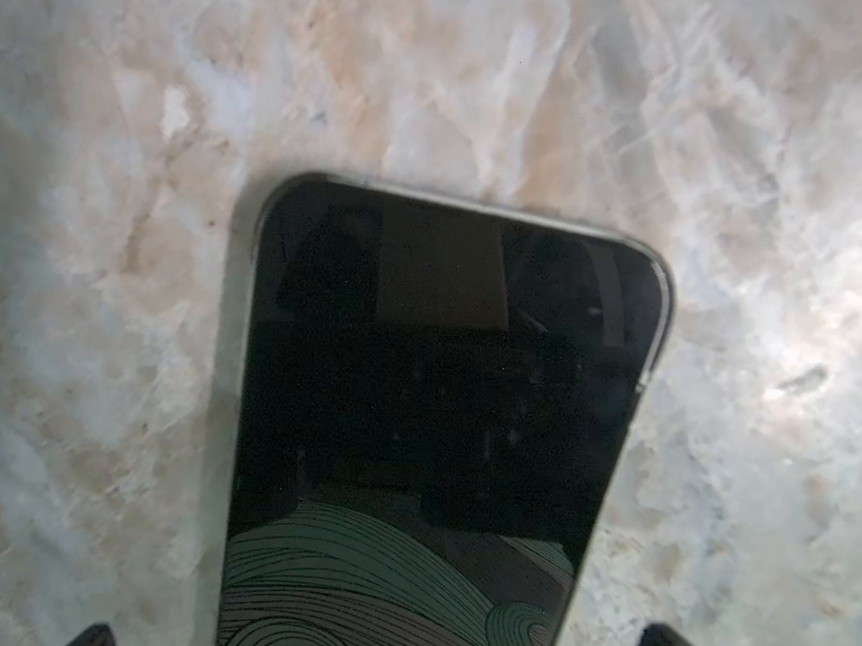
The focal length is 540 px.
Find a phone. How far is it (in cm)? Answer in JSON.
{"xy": [455, 336], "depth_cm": 9.4}
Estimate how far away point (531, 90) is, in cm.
8.6
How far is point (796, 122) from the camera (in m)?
0.083
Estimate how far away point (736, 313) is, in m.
0.092
